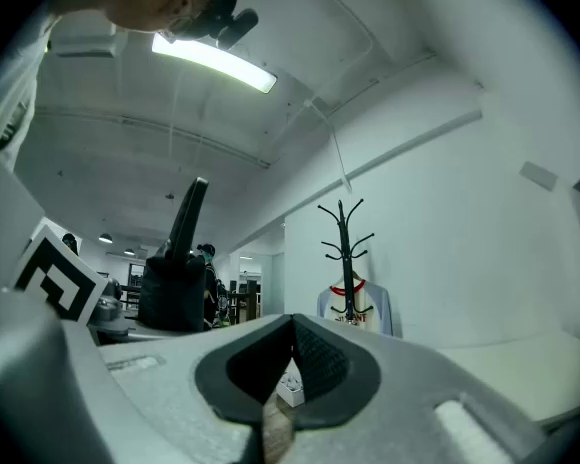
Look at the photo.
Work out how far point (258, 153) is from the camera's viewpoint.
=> 2.75 m
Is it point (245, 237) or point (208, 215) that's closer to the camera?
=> point (245, 237)
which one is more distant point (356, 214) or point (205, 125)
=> point (205, 125)
